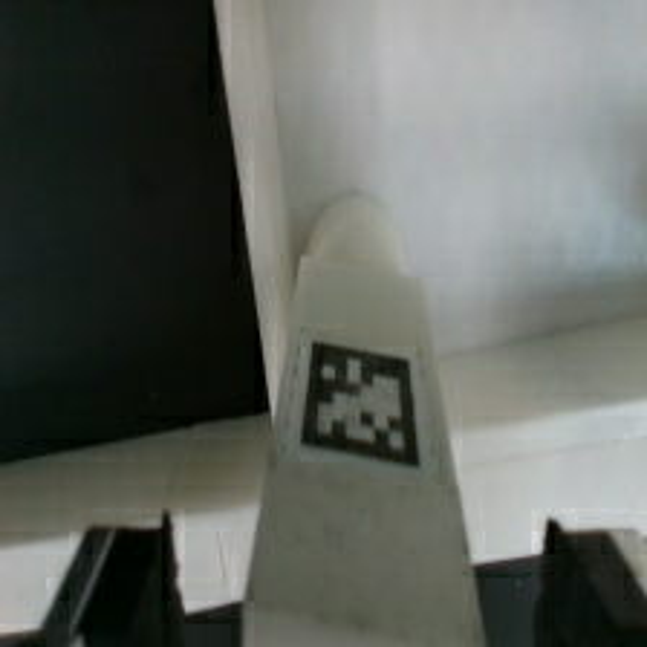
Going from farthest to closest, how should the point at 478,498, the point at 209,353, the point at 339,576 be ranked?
the point at 209,353, the point at 478,498, the point at 339,576

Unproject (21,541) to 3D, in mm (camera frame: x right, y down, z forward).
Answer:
(-100, 41, 150)

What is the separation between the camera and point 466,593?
0.066 m

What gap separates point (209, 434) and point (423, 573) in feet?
0.366

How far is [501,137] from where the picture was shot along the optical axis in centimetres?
13.5

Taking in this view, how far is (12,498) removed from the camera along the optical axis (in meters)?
0.163

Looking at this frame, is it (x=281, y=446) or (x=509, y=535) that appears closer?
(x=281, y=446)

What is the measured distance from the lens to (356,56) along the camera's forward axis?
132 millimetres

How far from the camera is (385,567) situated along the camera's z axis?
6.8 centimetres

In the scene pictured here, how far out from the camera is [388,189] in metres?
0.141

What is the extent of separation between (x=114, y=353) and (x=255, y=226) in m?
0.075

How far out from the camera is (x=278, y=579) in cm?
6.6

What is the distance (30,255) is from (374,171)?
0.380ft

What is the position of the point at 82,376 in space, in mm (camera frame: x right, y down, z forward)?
(-88, 12, 165)

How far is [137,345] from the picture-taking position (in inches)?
6.31

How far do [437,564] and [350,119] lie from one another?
87 millimetres

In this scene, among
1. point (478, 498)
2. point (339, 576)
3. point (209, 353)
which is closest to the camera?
point (339, 576)

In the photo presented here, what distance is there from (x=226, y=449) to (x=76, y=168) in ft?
0.229

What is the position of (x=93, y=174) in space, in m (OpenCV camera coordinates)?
(-0.075, -0.026, 0.146)

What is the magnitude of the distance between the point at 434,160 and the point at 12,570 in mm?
155

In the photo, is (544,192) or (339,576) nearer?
(339,576)

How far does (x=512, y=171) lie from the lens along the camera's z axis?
0.451 feet

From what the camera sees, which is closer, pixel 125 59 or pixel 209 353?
pixel 125 59
